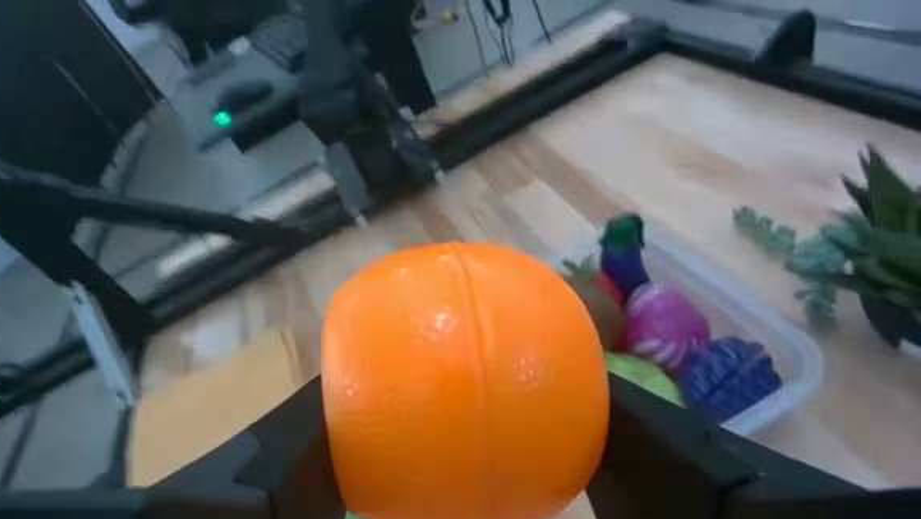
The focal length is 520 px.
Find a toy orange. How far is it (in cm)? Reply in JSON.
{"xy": [465, 388], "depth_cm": 7.1}
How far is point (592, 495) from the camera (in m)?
0.09
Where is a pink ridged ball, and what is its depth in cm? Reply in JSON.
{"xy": [668, 324], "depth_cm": 31.0}
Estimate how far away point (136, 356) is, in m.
0.63
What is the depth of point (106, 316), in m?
0.61
